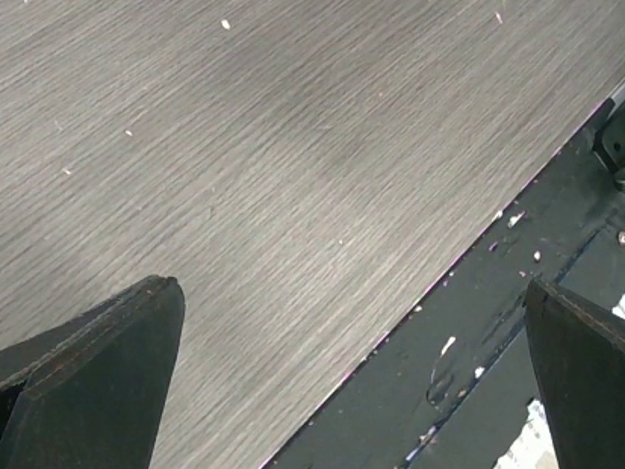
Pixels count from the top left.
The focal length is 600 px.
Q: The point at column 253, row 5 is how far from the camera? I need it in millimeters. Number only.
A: 332
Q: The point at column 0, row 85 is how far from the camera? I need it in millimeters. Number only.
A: 288
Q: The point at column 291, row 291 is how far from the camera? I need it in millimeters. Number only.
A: 323
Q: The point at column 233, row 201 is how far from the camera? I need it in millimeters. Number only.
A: 318
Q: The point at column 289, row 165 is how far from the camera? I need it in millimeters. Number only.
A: 330
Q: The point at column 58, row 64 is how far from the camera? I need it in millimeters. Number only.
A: 297
